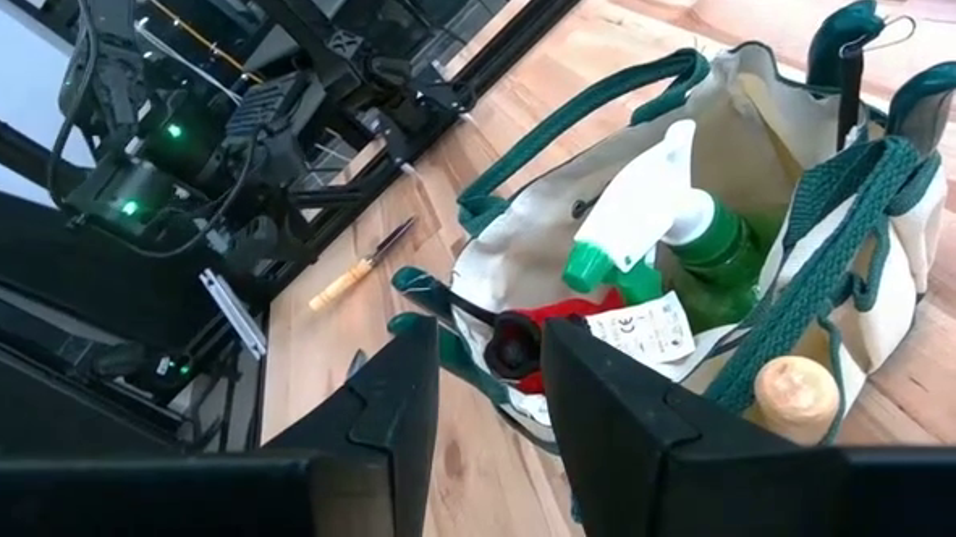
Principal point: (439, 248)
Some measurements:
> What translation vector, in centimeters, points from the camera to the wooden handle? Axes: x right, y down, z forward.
(7.4, 3.1, 11.0)
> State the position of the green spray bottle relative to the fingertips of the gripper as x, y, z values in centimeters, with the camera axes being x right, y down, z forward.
(8.7, -2.5, 11.0)
